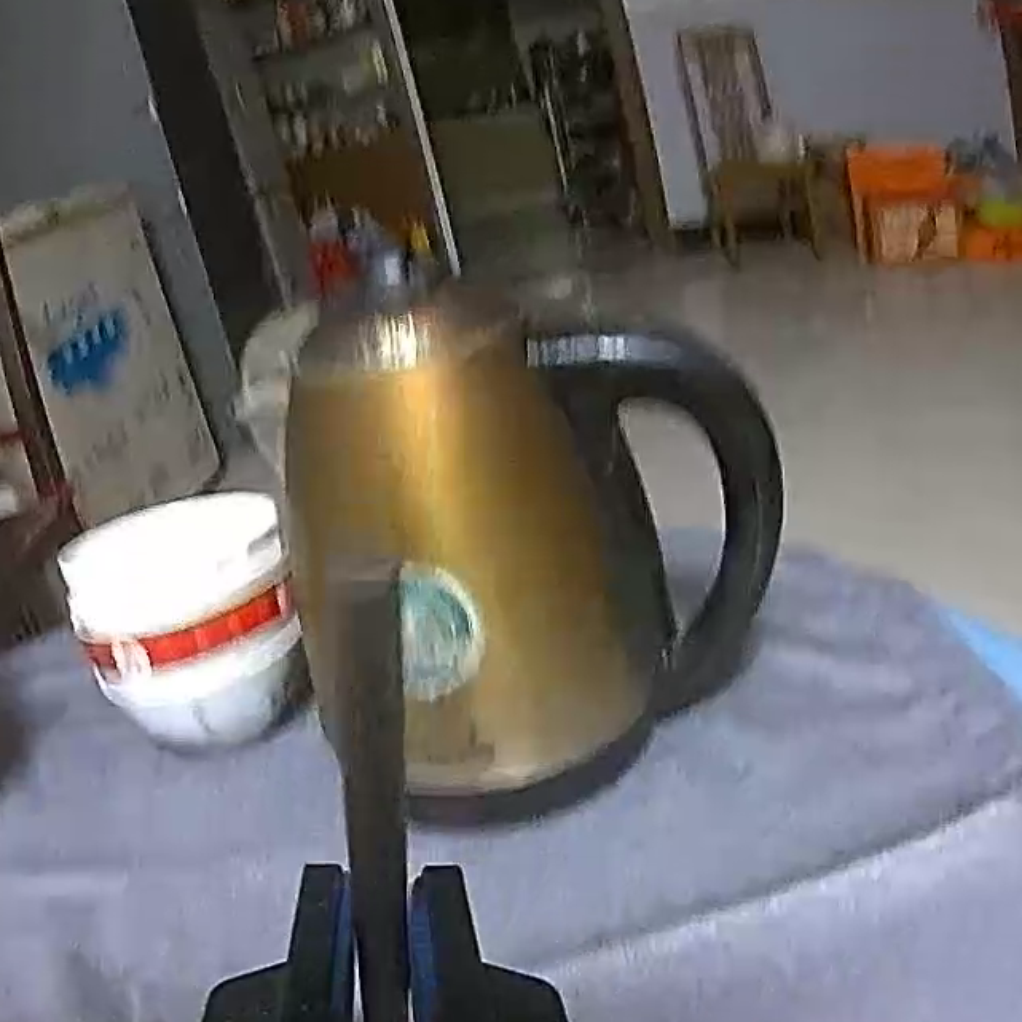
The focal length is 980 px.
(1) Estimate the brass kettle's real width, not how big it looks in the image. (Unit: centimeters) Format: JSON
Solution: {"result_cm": 20}
